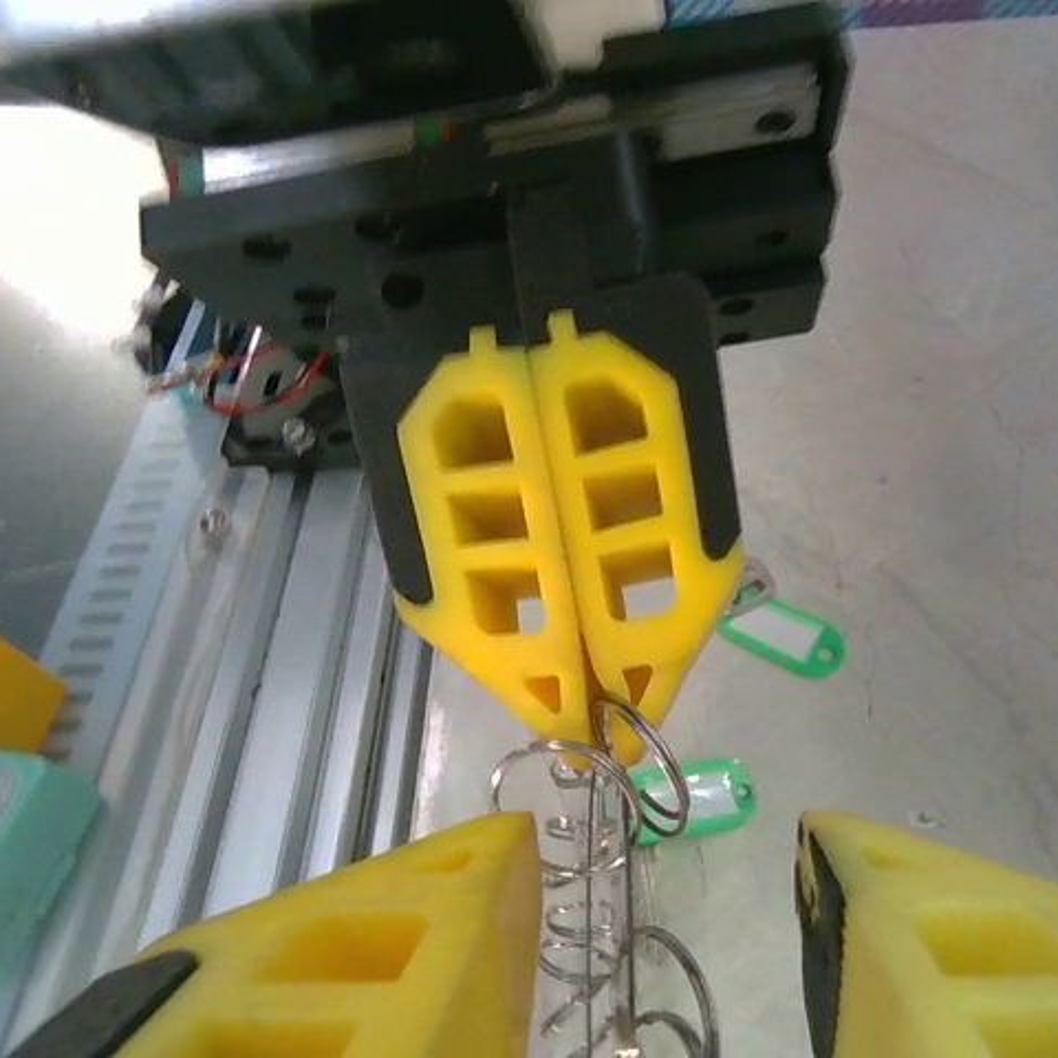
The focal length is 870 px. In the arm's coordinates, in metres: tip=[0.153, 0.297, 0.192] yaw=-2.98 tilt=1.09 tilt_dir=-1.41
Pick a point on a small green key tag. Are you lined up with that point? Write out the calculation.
Small green key tag: pixel (779, 633)
Spot straight below the gripper: (672, 1043)
Gap right in the image ≈ 0.040 m
Gap up in the image ≈ 0.128 m
Image right, in the arm's axes = (cos(yaw), sin(yaw)) = (cos(-2.98), sin(-2.98)) = (-0.987, -0.161)
Image up, in the arm's axes = (-sin(yaw), cos(yaw)) = (0.161, -0.987)
Move = gap right × image right + gap up × image up = 0.040 × (-0.987, -0.161) + 0.128 × (0.161, -0.987) = (-0.019, -0.133) m
Goal = tip + move = (0.153, 0.297) + (-0.019, -0.133) = (0.134, 0.164) m
Distance to move = √((-0.019)² + (-0.133)²) = 0.134 m
Lined up (within 0.02 m)? 0.134 ≥ 0.02, so no
